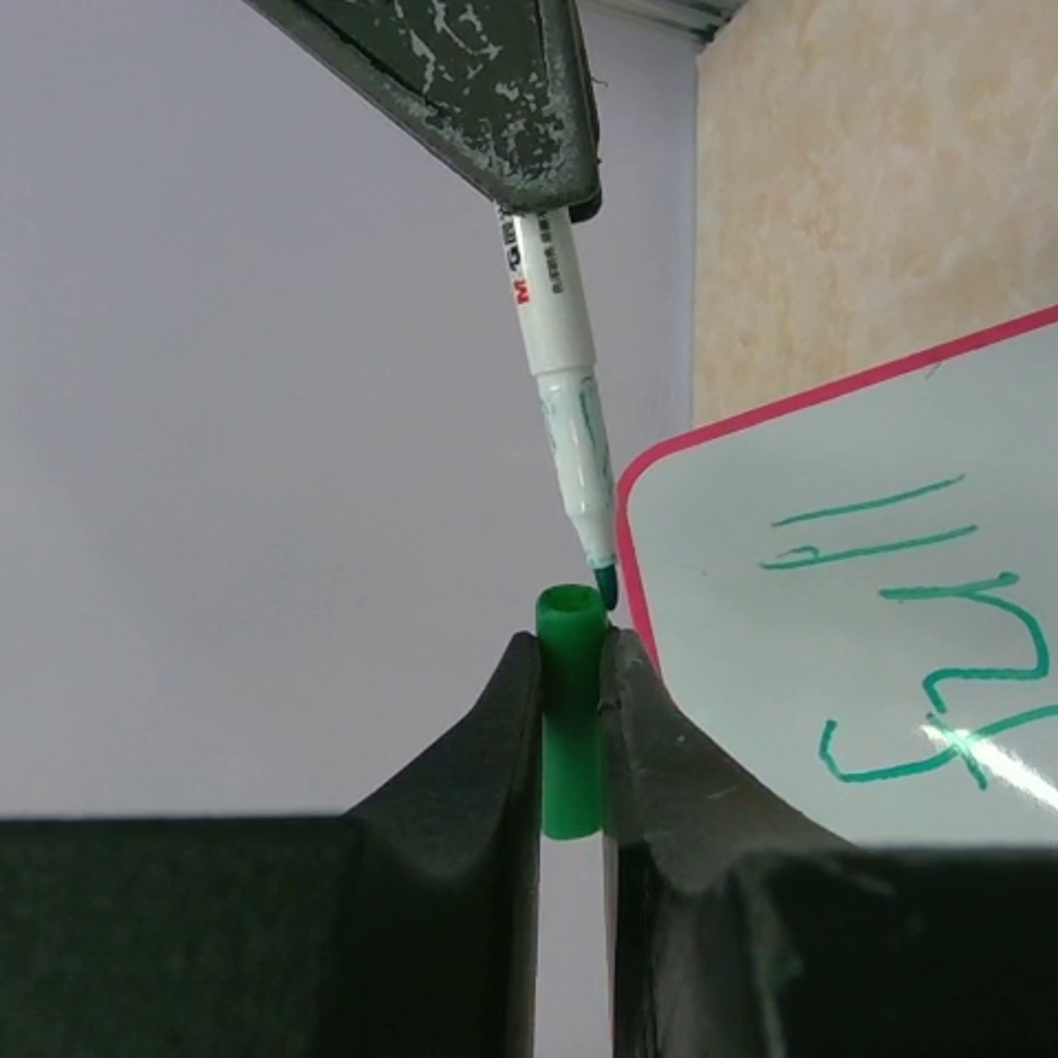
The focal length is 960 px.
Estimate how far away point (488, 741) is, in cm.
9.6
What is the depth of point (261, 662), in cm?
67.0
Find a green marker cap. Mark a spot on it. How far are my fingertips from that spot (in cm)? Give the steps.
Where the fingertips would meet: at (577, 653), depth ≈ 14.9 cm
Green marker cap: at (569, 728), depth ≈ 14.2 cm
Forward = object depth - fingertip depth = 14.2 - 14.9 = -0.7 cm
Right of the fingertips ≈ -0.1 cm
Down from the fingertips ≈ 1.0 cm
Distance = √(forward² + right² + down²) = √((-0.7)² + (-0.1)² + 1.0²) = 1.2 cm
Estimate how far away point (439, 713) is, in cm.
71.4
